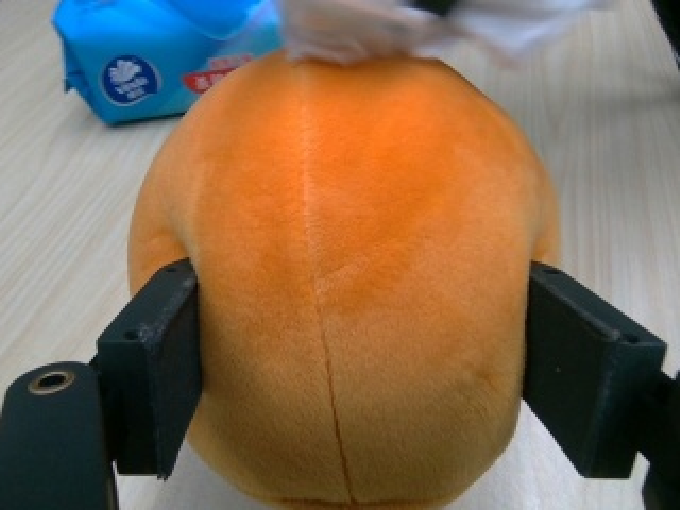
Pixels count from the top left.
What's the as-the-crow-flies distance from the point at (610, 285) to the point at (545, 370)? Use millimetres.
approx 129 millimetres
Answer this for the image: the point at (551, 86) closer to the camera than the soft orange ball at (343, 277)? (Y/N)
N
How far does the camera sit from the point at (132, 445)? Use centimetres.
I'd estimate 7 centimetres.
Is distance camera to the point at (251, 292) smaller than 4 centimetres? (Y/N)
N
